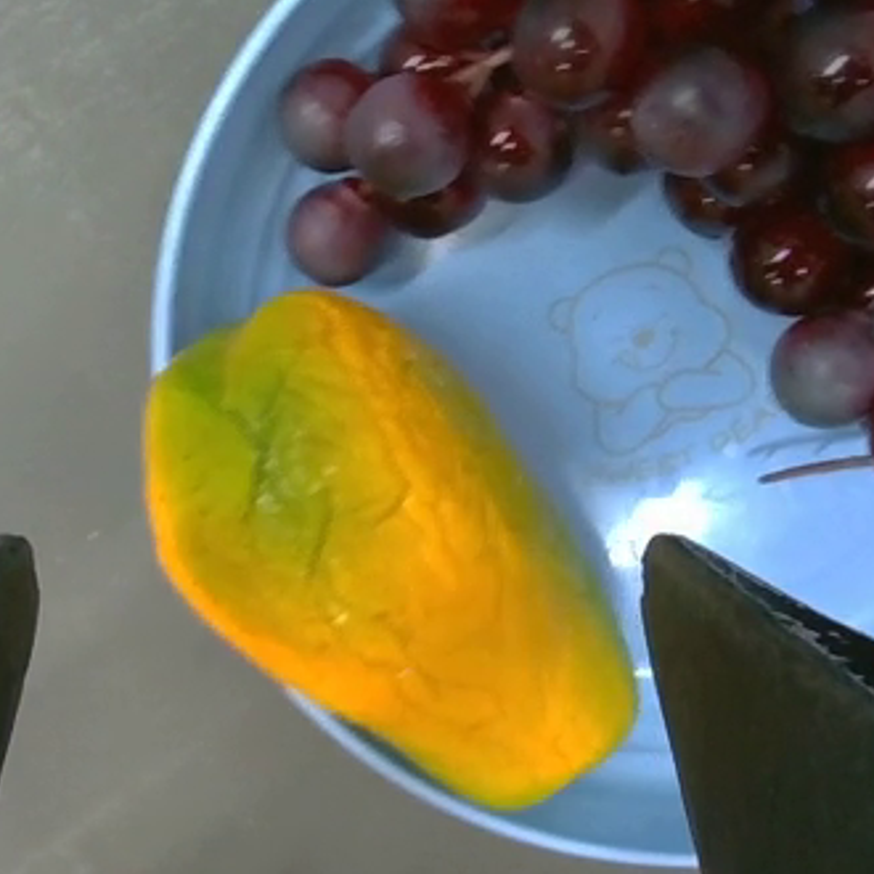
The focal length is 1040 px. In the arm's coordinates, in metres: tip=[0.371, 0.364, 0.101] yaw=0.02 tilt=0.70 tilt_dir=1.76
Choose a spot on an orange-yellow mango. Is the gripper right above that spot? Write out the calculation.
Orange-yellow mango: at (377, 546)
Where the gripper would land: (350, 535)
Gap right in the image: about 0.005 m
Gap up in the image: about -0.002 m
Image right, in the arm's axes = (cos(yaw), sin(yaw)) = (cos(0.02), sin(0.02)) = (1.000, 0.020)
Image up, in the arm's axes = (-sin(yaw), cos(yaw)) = (-0.020, 1.000)
Move = gap right * image right + gap up * image up = 0.005 * (1.000, 0.020) + (-0.002) * (-0.020, 1.000) = (0.005, -0.002) m
Target = tip + move = (0.371, 0.364) + (0.005, -0.002) = (0.376, 0.362) m
Length of the move = sqrt(0.005^2 + (-0.002)^2) = 0.005 m
Lined up (within 0.02 m)? 0.005 < 0.02, so yes
